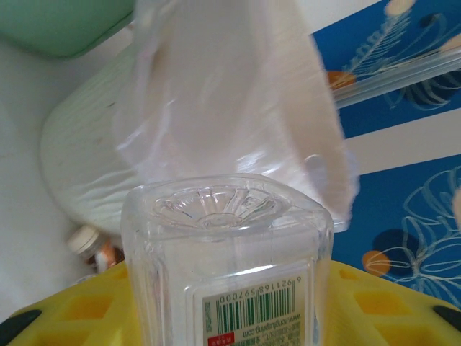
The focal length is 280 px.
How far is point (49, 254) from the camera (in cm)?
31.6
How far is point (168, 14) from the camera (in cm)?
19.4
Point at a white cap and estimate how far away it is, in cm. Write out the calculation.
Position in the image: (85, 236)
Edge pixels: (75, 231), (90, 246)
Apparent size = sqrt((90 - 75)^2 + (246 - 231)^2) = 21 px
Physical size ≈ 2.4 cm
Distance from the camera = focal length * physical size / apparent size = 280 * 2.4 / 21 = 32.0 cm
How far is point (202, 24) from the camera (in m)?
0.179
